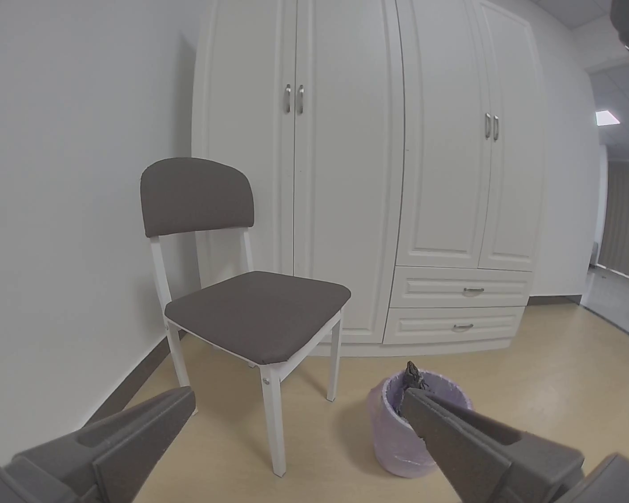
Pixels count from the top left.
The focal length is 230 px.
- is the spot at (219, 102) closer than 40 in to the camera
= Yes
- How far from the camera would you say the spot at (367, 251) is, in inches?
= 34.7
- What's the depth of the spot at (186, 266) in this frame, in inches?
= 43.6
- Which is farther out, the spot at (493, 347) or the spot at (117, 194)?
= spot at (493, 347)
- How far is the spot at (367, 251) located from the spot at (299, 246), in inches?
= 10.3
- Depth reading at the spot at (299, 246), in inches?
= 34.5
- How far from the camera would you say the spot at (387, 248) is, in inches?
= 34.6
